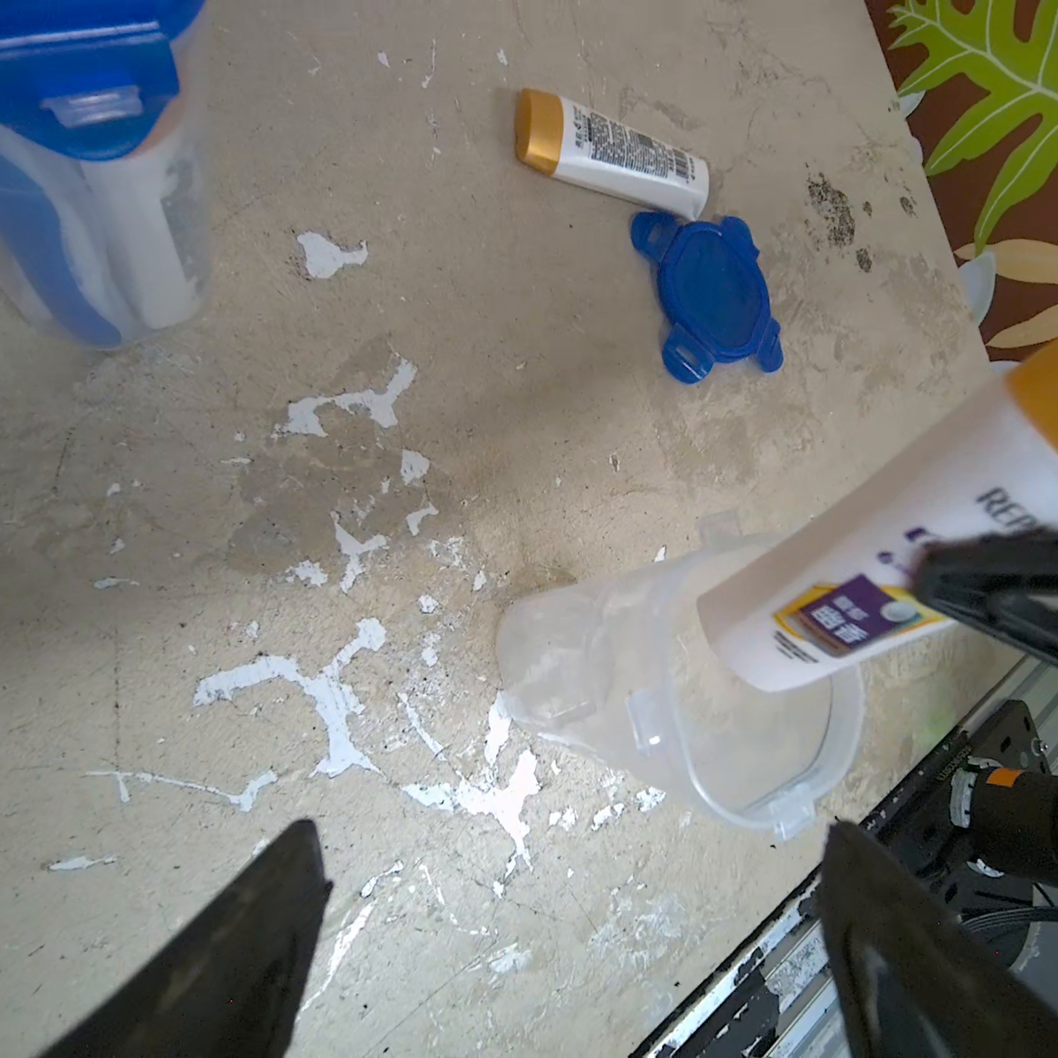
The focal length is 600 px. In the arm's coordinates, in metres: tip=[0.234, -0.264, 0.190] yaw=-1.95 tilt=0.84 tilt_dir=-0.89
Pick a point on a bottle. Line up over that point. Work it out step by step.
Bottle: pixel (574, 145)
Where the gripper would land: (369, 746)
Error right in the image ~ 0.080 m
Error up in the image ~ 0.287 m
Image right, in the arm's axes = (cos(yaw), sin(yaw)) = (cos(-1.95), sin(-1.95)) = (-0.370, -0.929)
Image up, in the arm's axes = (-sin(yaw), cos(yaw)) = (0.929, -0.370)
Move = error right * image right + error up * image up = 0.080 * (-0.370, -0.929) + 0.287 * (0.929, -0.370) = (0.237, -0.181) m
Target = tip + move = (0.234, -0.264) + (0.237, -0.181) = (0.471, -0.445) m
Distance to move = sqrt(0.237**2 + (-0.181)**2) = 0.298 m
Lined up already (within 0.02 m)? 0.298 >= 0.02, so no
